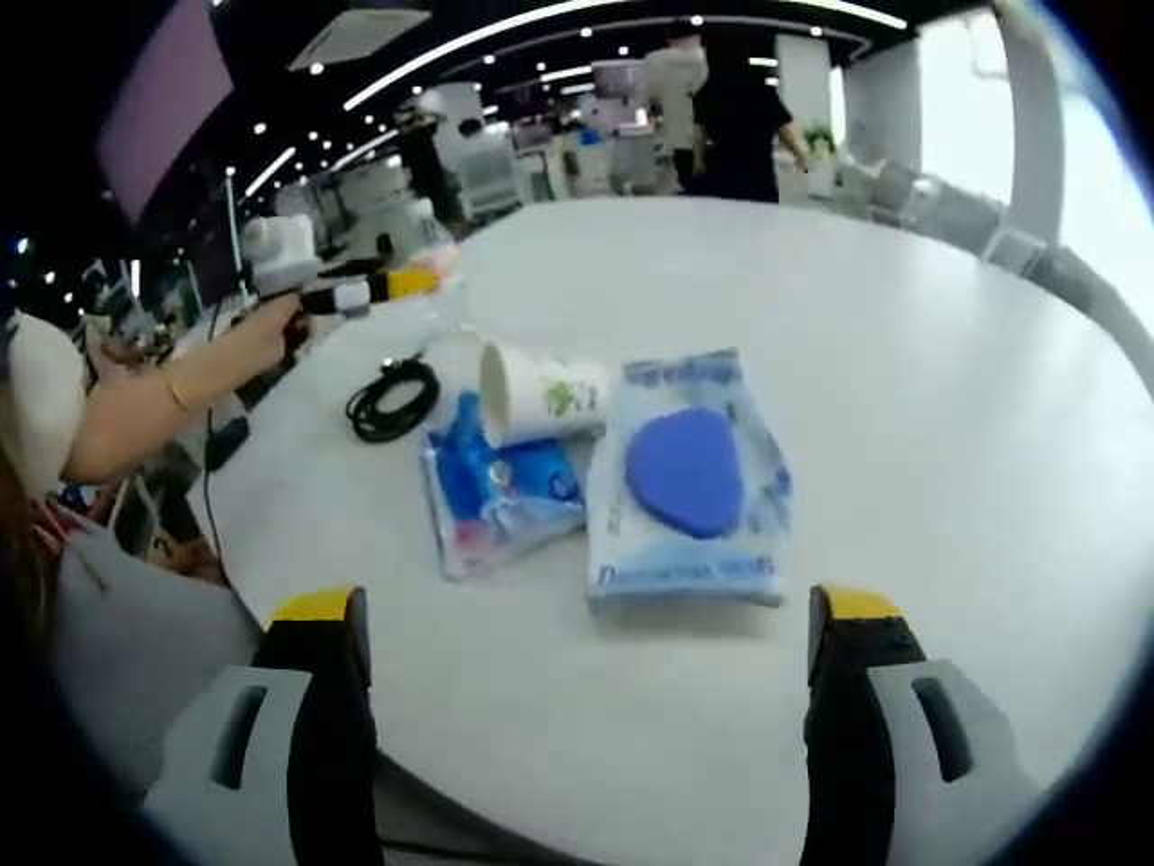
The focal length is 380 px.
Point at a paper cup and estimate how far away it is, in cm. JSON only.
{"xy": [534, 397], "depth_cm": 24.0}
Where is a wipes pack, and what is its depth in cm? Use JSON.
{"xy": [642, 558], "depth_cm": 19.4}
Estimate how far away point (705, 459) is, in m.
0.242
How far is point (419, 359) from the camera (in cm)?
39.9
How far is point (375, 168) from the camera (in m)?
3.451
